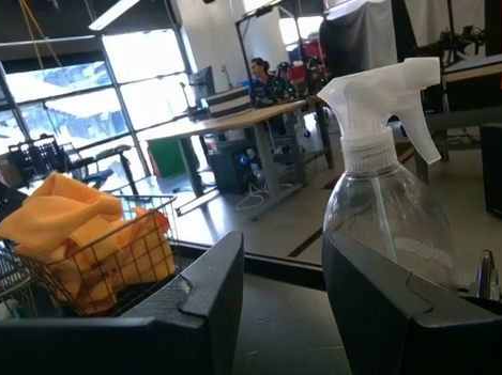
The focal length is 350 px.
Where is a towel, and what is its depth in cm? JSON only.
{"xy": [100, 252], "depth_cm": 47.8}
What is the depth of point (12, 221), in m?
0.451
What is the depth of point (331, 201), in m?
0.236
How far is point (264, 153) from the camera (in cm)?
302.7
